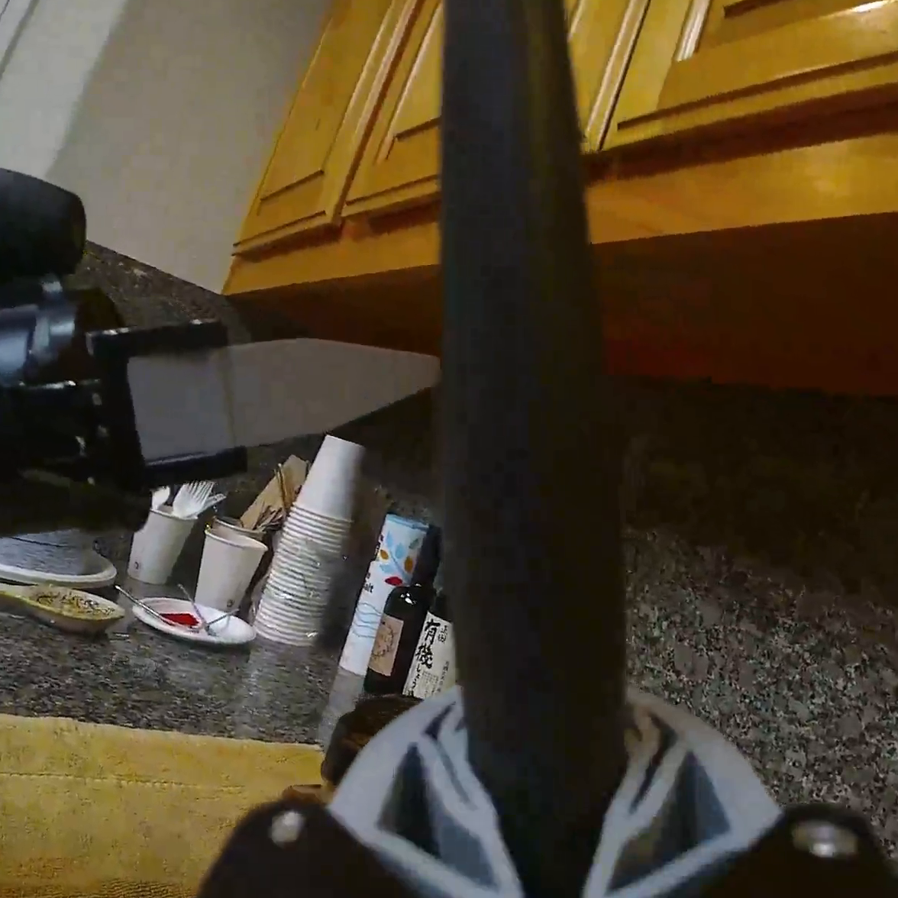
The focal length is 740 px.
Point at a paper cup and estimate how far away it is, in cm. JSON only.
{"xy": [229, 566], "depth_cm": 104.3}
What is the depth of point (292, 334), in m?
1.260
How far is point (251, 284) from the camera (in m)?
1.061
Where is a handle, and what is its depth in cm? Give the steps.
Position in the image: (528, 450)
Edge pixels: (441, 454), (613, 446)
Span in pixels = sqrt((613 - 441)^2 + (454 - 446)^2) = 172 px
Physical span ≈ 1.9 cm
Depth = focal length * physical span / span in pixels = 740 * 1.9 / 172 = 8.2 cm
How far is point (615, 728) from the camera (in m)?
0.089
